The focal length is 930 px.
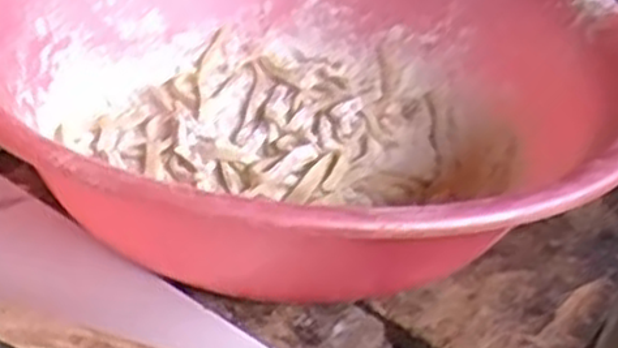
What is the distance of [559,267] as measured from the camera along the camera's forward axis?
577mm

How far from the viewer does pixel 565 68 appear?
2.034ft

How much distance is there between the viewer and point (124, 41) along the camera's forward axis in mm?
687

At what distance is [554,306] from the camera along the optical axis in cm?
54.9

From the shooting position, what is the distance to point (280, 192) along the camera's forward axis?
1.922ft

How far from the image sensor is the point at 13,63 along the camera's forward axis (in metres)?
0.57

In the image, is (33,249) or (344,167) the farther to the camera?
(344,167)

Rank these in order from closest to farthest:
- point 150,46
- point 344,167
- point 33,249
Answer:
point 33,249
point 344,167
point 150,46

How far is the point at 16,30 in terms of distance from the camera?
0.59m

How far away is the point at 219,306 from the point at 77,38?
0.25 metres

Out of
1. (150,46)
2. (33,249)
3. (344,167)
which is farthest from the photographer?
(150,46)

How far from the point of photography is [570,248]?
0.59 meters

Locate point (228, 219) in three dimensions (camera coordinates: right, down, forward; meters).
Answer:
(-0.034, 0.019, 0.392)

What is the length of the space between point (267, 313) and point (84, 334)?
11.8 centimetres

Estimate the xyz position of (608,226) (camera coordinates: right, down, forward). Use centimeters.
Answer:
(19.6, 3.5, 62.9)

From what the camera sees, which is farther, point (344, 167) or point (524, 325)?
point (344, 167)

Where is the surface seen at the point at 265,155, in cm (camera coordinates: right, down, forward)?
(-2.9, -1.2, 60.6)

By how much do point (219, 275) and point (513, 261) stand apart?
7.85 inches

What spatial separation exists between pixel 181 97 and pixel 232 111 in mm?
39

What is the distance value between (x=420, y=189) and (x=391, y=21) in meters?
0.17

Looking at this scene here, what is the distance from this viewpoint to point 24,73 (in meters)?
0.59

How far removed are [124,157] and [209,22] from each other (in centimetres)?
17.0
